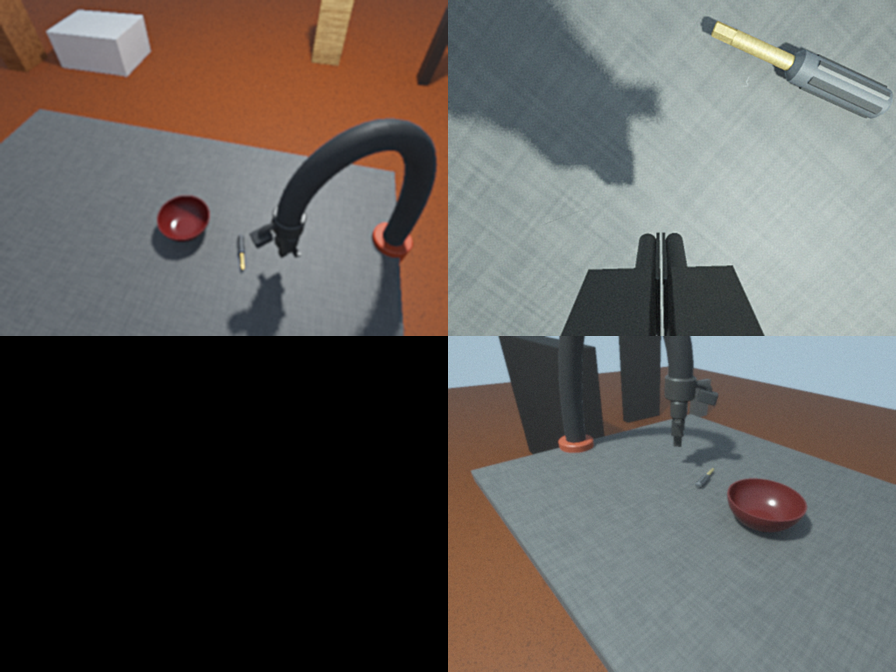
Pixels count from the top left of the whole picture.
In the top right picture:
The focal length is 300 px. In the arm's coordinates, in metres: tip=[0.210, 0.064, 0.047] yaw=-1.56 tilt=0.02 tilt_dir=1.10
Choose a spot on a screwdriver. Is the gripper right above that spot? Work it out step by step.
Screwdriver: pixel (815, 74)
Where the gripper would land: (662, 209)
Error right in the picture ~ 0.070 m
Error up in the picture ~ 0.069 m
Picture right, in the arm's axes = (cos(yaw), sin(yaw)) = (cos(-1.56), sin(-1.56)) = (0.011, -1.000)
Picture up, in the arm's axes = (-sin(yaw), cos(yaw)) = (1.000, 0.011)
Move = error right * picture right + error up * picture up = 0.070 * (0.011, -1.000) + 0.069 * (1.000, 0.011) = (0.070, -0.069) m
New position = tip + move = (0.210, 0.064) + (0.070, -0.069) = (0.280, -0.005) m
Length of the move = sqrt(0.070**2 + (-0.069)**2) = 0.098 m
Lined up (within 0.02 m)? 0.098 >= 0.02, so no
